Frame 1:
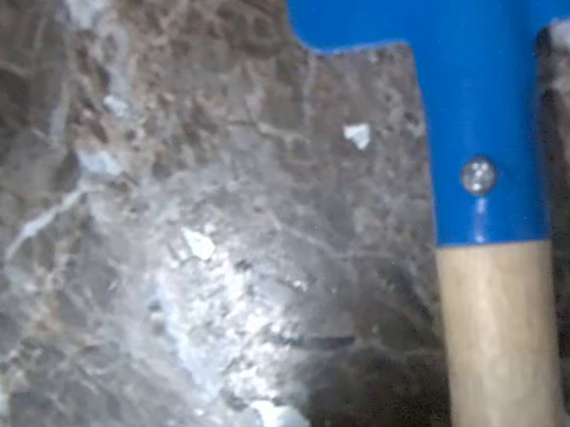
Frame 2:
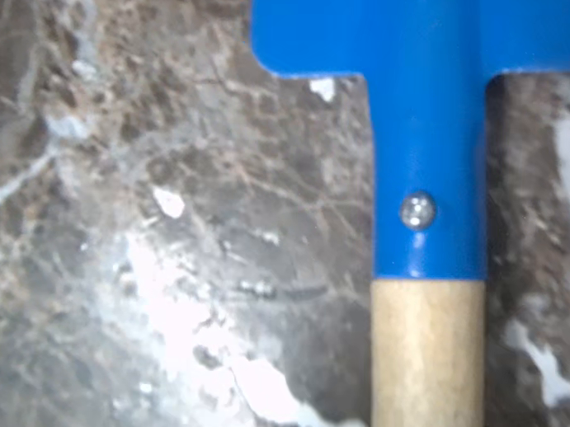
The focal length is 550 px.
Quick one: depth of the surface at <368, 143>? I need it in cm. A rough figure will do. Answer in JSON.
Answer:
{"value_cm": 10}
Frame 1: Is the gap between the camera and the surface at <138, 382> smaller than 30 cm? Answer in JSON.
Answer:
{"value": true}
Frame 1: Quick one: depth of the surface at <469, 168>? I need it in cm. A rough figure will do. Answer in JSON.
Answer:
{"value_cm": 7}
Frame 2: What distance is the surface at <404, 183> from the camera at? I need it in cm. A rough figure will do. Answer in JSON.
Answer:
{"value_cm": 8}
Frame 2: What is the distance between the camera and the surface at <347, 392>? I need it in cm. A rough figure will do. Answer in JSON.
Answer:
{"value_cm": 10}
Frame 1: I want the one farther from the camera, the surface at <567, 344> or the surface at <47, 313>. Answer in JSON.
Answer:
{"value": "surface at <47, 313>"}
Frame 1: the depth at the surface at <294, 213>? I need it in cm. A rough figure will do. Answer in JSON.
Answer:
{"value_cm": 10}
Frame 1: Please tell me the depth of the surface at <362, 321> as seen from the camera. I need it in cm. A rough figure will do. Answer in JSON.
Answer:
{"value_cm": 10}
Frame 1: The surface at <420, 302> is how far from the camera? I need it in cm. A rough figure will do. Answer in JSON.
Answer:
{"value_cm": 10}
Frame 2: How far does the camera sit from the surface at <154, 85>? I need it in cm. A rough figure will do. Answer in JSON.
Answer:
{"value_cm": 11}
